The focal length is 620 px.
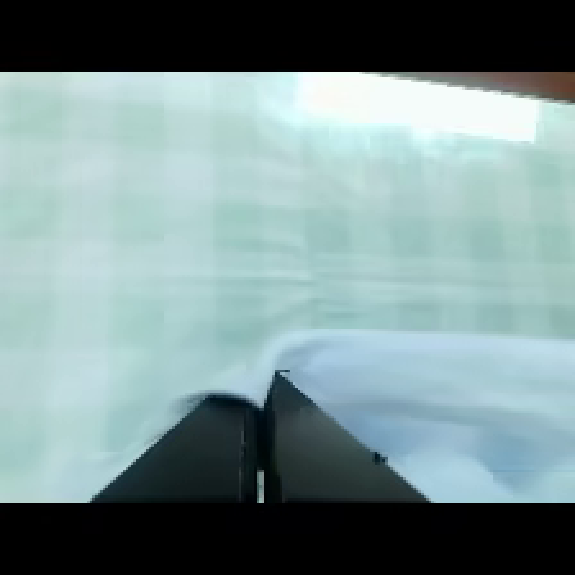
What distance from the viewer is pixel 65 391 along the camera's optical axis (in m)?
0.411

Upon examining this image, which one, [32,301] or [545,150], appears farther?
[545,150]

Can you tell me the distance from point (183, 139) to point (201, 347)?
16.5 cm

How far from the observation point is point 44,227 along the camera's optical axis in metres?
0.433

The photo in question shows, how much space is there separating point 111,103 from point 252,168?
119 millimetres

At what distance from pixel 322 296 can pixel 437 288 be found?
109mm

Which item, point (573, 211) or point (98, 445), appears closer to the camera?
point (98, 445)

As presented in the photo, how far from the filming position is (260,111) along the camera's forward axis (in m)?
0.511

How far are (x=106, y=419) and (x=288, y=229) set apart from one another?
20.3 centimetres

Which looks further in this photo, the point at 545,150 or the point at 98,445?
the point at 545,150

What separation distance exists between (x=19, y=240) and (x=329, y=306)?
0.769 feet

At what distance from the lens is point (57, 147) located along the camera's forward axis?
450 mm

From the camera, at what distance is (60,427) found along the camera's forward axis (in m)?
0.404

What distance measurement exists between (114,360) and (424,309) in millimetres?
257

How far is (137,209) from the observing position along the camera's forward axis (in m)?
0.457

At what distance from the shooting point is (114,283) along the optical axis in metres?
0.438

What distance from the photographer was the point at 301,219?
50.1cm

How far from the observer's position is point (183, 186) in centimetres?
47.4

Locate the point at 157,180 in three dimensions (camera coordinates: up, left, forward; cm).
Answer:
(8.9, 8.4, 46.8)

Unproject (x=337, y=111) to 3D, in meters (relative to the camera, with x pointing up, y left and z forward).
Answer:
(0.161, -0.060, 0.535)

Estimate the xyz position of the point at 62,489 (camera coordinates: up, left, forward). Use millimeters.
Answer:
(-123, 131, 395)
